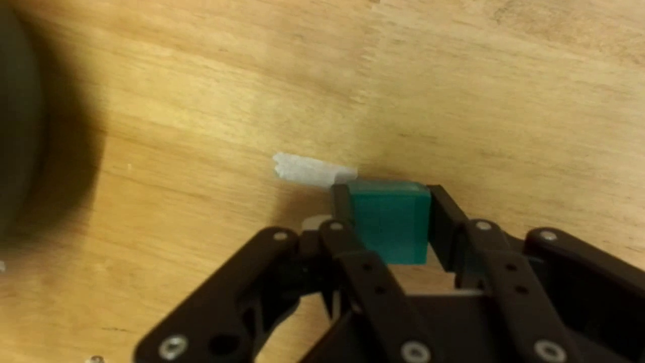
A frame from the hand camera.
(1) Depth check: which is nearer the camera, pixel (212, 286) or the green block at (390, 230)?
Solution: pixel (212, 286)
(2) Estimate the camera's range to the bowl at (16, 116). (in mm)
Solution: approximately 140 mm
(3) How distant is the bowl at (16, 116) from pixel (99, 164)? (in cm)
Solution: approximately 4.8 cm
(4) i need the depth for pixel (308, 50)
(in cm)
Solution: approximately 16.7 cm
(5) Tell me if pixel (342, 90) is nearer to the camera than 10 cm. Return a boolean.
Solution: false
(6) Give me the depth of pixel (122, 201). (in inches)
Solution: approximately 7.4 in
